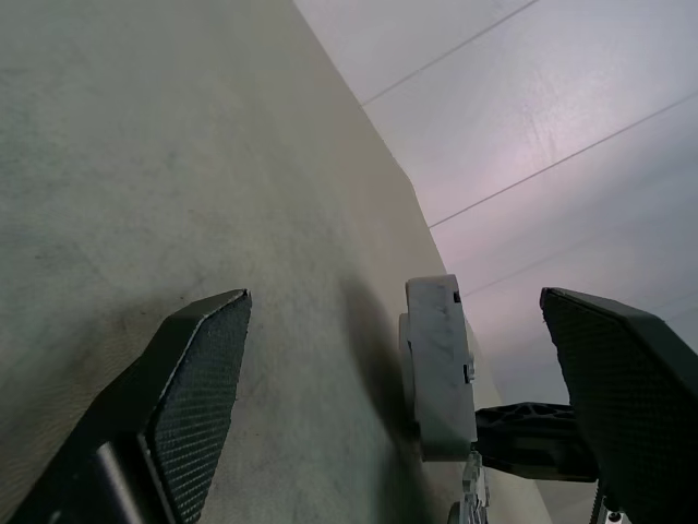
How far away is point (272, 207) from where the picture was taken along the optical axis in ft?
0.640

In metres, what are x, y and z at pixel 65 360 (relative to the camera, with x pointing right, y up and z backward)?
(-0.054, -0.018, -0.082)

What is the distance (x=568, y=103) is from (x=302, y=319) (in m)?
0.828

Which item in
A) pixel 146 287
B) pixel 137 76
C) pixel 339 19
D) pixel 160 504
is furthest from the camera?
pixel 339 19

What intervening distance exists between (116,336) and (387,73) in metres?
0.709

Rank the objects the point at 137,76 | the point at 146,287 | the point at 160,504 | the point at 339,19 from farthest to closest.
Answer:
the point at 339,19 > the point at 137,76 > the point at 146,287 > the point at 160,504

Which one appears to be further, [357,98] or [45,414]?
[357,98]

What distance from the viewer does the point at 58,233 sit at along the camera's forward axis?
92 mm

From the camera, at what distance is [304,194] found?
24.4 cm

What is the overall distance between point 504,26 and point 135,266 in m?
0.757

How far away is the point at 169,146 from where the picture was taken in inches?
5.56

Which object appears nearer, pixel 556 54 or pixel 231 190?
pixel 231 190

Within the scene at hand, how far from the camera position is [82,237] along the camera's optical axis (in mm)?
96

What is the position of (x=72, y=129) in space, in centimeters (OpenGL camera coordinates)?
(-7.0, 3.4, -10.7)

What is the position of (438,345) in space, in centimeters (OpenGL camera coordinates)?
(4.0, -3.6, -19.4)

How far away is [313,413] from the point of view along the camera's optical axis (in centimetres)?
15.0

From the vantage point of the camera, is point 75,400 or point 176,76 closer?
point 75,400

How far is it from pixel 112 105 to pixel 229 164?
54 millimetres

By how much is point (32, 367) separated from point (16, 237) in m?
0.026

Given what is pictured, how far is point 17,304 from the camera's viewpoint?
78 mm

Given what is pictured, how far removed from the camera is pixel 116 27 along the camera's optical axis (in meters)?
0.144

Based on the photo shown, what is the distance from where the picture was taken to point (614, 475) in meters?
0.076

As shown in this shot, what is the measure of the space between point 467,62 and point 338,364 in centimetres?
68.9
